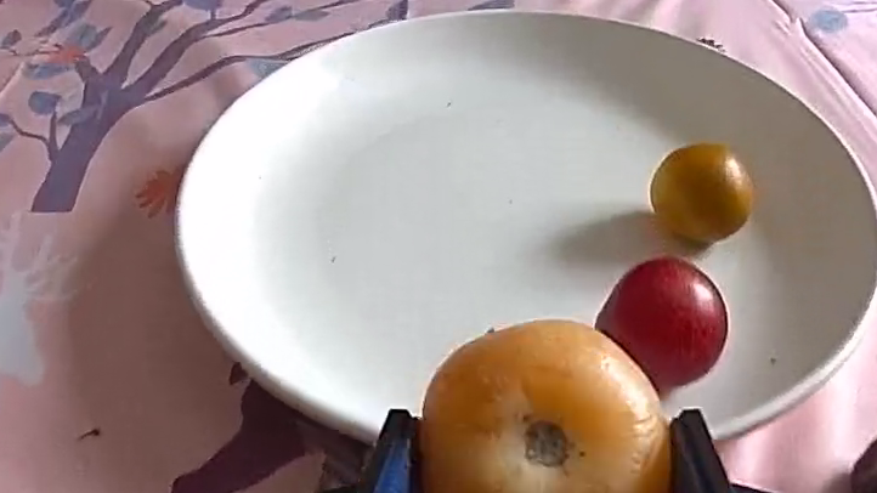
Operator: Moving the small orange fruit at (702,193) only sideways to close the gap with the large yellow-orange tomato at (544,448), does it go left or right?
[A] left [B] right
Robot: A
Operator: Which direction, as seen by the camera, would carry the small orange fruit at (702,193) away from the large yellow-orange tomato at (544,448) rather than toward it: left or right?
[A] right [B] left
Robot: A
